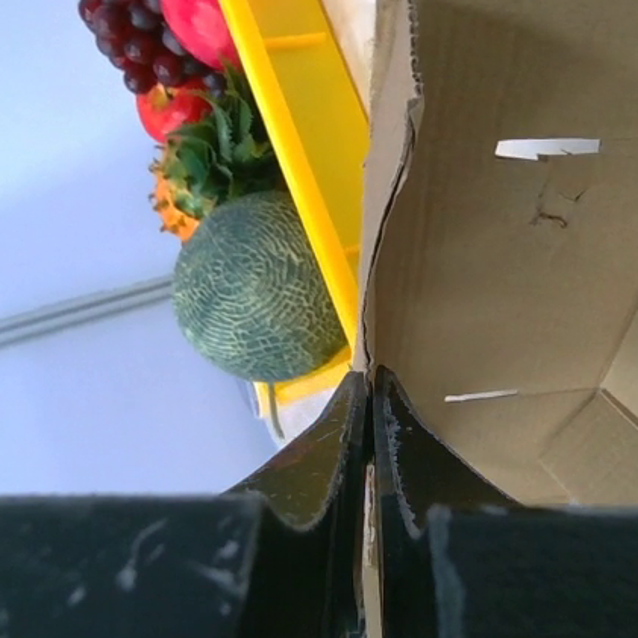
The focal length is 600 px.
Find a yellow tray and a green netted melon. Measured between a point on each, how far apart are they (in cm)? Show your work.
Yellow tray: at (294, 65), depth ≈ 32.5 cm
Green netted melon: at (255, 311), depth ≈ 32.9 cm
Offset across the image ≈ 13.7 cm
Depth offset = 32.9 - 32.5 = 0.4 cm
Straight-line distance = √(offset across the image² + depth offset²) = √(13.7² + 0.4²) = 13.7 cm
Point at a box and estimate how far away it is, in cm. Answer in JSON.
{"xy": [619, 305], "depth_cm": 21.5}
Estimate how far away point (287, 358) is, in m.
0.35
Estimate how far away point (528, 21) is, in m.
0.15
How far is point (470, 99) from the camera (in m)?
0.16
